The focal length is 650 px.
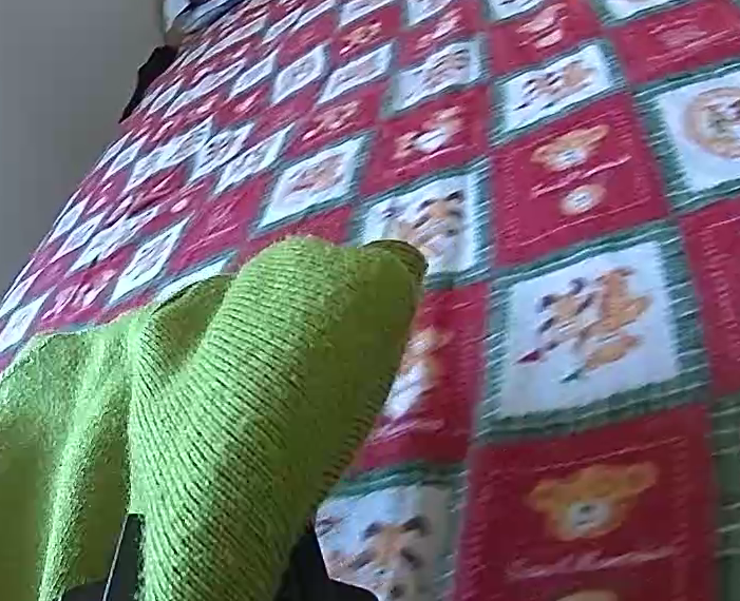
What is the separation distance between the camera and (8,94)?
1682mm

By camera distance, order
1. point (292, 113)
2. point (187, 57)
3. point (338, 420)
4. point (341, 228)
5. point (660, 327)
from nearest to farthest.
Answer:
point (338, 420) < point (660, 327) < point (341, 228) < point (292, 113) < point (187, 57)

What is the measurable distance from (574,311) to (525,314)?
23mm

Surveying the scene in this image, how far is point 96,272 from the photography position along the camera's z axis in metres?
0.607

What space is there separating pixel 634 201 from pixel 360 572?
19.5 cm

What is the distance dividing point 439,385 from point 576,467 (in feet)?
0.247

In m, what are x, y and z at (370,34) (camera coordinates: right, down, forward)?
(0.012, -0.275, 0.637)

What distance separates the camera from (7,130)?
1649 mm

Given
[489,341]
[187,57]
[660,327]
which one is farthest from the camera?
[187,57]

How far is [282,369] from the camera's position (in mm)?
104

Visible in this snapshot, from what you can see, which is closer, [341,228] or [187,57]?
[341,228]

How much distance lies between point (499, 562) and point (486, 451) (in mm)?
45

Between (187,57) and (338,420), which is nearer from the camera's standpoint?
(338,420)

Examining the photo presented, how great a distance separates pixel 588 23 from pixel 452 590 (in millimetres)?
371

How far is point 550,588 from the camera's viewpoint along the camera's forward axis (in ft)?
0.586

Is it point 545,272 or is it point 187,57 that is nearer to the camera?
point 545,272

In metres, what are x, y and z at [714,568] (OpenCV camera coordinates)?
(0.103, 0.070, 0.155)

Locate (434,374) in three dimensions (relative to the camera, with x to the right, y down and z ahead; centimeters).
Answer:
(2.7, 3.0, 27.1)

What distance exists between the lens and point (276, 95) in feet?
2.217

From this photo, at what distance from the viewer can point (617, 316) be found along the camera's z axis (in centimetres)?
23.9

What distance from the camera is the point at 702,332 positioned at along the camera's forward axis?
0.696ft

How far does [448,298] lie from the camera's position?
0.300 meters

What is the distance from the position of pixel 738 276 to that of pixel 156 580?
0.224 metres
